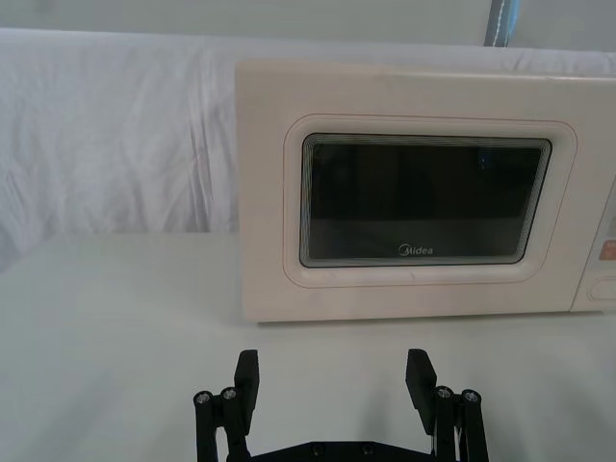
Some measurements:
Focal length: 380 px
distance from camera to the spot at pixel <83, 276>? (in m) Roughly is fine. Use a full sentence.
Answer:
The spot at pixel <83, 276> appears at a camera distance of 0.49 m.
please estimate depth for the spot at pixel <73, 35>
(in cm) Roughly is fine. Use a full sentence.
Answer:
The spot at pixel <73, 35> lies at roughly 58 cm from the camera.
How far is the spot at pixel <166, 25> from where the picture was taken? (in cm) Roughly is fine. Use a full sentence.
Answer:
Measured from the camera, the spot at pixel <166, 25> is 80 cm away.
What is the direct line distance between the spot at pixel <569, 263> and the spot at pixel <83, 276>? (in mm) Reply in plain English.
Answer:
Straight-line distance, the spot at pixel <569, 263> to the spot at pixel <83, 276>: 567 mm.
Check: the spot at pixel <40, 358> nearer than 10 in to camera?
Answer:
no
